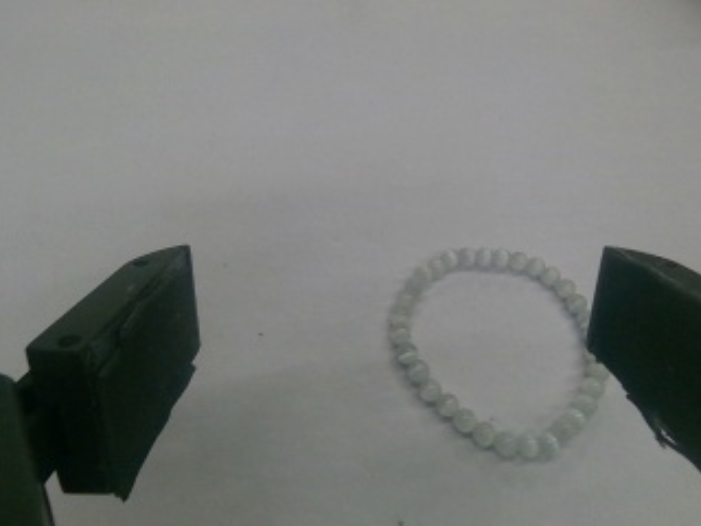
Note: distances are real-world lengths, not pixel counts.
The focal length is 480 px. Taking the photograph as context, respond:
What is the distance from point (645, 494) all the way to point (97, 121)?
8.13 inches

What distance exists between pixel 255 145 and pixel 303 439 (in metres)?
0.105

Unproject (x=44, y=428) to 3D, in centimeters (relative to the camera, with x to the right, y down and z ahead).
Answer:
(-4.0, 2.2, 6.2)

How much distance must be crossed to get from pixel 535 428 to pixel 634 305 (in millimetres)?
57

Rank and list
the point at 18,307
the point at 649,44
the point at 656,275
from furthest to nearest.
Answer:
the point at 649,44
the point at 18,307
the point at 656,275

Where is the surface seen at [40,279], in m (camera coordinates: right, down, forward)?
(-0.088, 0.005, 0.134)

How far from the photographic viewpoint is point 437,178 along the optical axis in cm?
17.5

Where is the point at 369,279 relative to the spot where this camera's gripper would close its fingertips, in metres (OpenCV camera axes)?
(-0.003, 0.003, 0.036)

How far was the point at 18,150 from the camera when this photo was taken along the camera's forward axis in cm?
15.8

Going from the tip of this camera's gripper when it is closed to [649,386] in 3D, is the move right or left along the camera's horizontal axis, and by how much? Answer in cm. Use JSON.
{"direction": "right", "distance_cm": 4.4}

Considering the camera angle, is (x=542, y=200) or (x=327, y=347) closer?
(x=327, y=347)

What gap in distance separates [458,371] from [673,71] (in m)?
0.212

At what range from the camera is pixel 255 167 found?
0.167m

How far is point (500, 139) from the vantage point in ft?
0.632

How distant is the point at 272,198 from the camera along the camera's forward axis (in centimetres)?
16.0

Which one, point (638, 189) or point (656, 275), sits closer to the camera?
point (656, 275)

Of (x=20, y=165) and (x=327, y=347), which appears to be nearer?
(x=327, y=347)

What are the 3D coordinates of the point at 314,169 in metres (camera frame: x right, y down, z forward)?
(-0.013, -0.033, 0.170)

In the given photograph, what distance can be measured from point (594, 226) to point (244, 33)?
16.7 cm

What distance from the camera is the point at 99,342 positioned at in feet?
0.208

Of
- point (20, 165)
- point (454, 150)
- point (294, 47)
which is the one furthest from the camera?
point (294, 47)

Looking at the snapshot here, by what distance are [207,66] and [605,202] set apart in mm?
167

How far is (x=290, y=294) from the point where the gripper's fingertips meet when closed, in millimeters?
40

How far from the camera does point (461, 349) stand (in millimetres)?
139

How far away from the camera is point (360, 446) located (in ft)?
0.395

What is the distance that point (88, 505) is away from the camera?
0.321 ft

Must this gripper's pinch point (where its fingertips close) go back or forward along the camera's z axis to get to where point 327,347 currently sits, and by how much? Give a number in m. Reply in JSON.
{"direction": "forward", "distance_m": 0.022}
